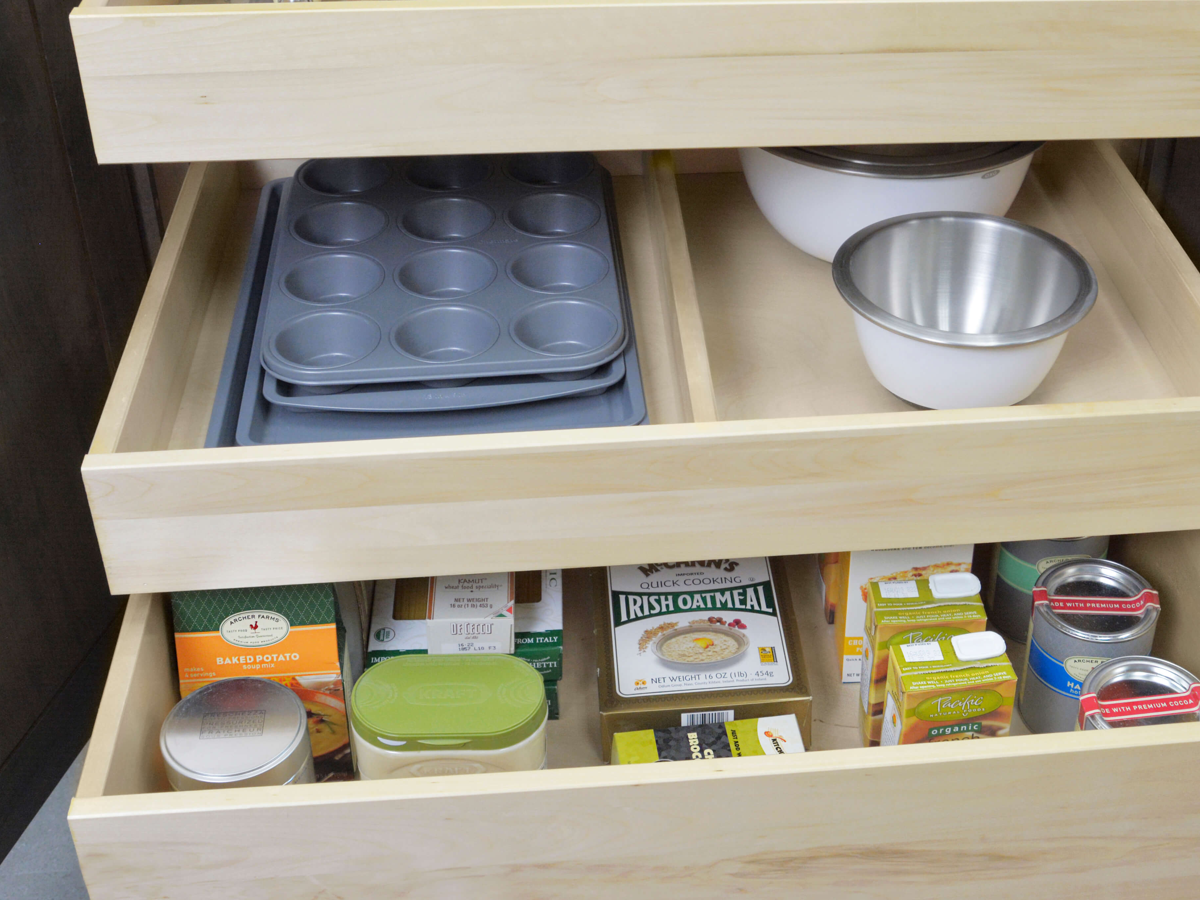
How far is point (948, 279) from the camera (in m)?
1.254
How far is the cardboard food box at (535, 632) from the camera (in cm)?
127.4
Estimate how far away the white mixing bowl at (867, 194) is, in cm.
127.8
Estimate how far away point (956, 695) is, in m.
1.115
